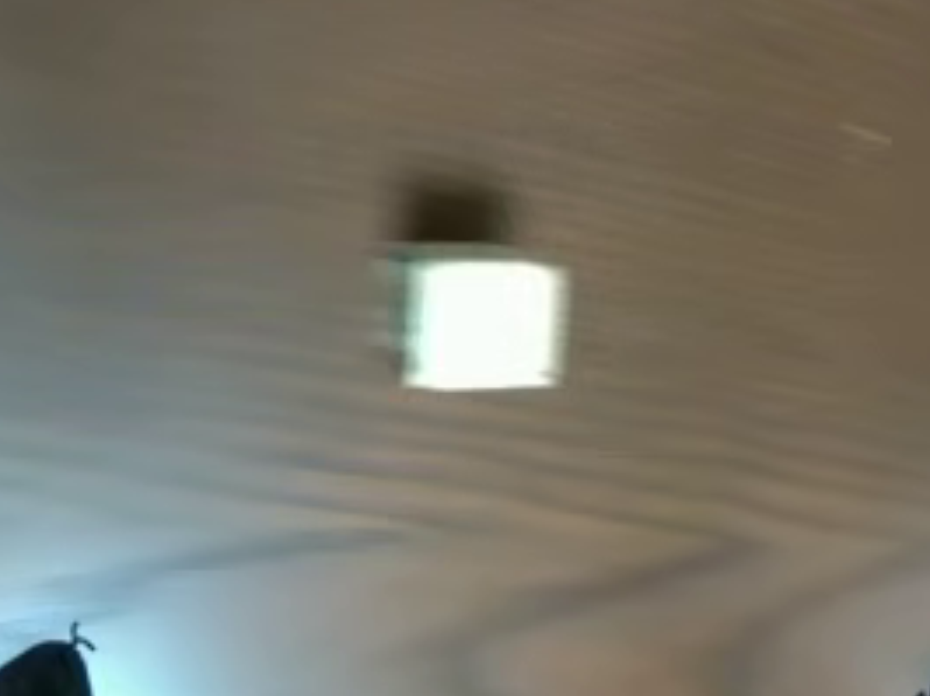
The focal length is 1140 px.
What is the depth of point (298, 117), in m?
0.266
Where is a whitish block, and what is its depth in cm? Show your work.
Pixel: (480, 302)
Endpoints: (484, 257), (484, 389)
Size in the image = 389 - 257 = 132 px
Actual size ≈ 3.1 cm
Depth = focal length × actual size / size in the image = 1140 × 3.1 / 132 = 26.8 cm
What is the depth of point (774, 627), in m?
0.358
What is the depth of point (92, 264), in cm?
25.2
